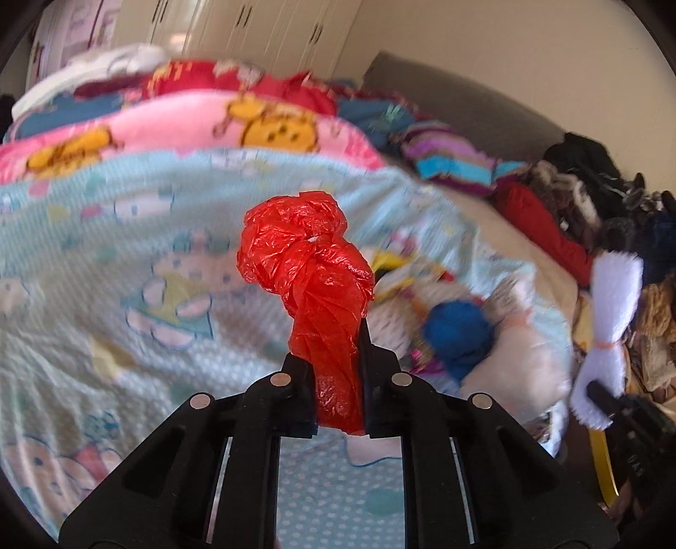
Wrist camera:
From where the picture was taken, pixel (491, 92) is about 1203 mm away.
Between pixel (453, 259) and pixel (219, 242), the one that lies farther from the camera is pixel (453, 259).
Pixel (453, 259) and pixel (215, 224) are 311 mm apart.
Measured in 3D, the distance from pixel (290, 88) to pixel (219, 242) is 667 mm.
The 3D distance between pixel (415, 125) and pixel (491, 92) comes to 1123 mm.
